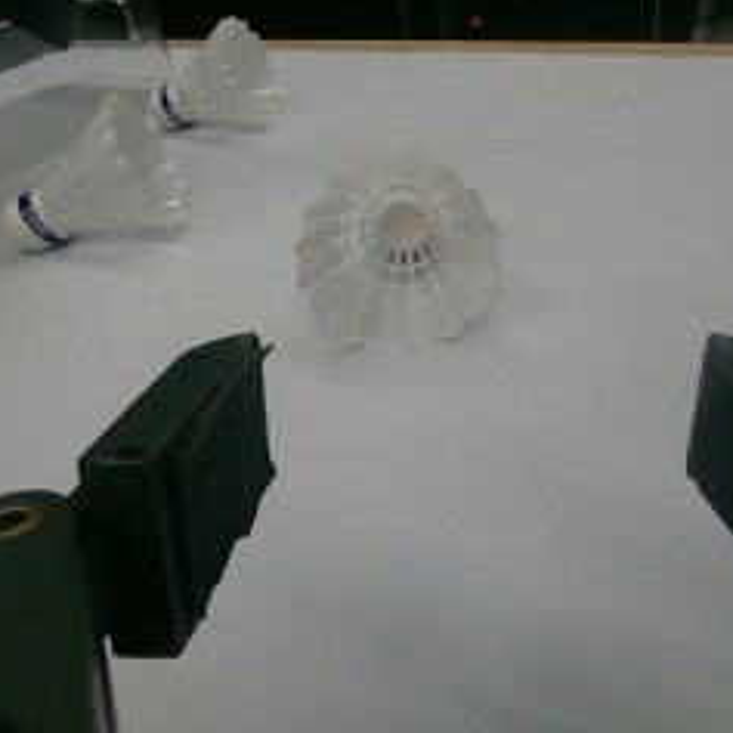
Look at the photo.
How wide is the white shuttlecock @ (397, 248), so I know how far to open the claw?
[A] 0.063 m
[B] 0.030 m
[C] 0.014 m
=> A
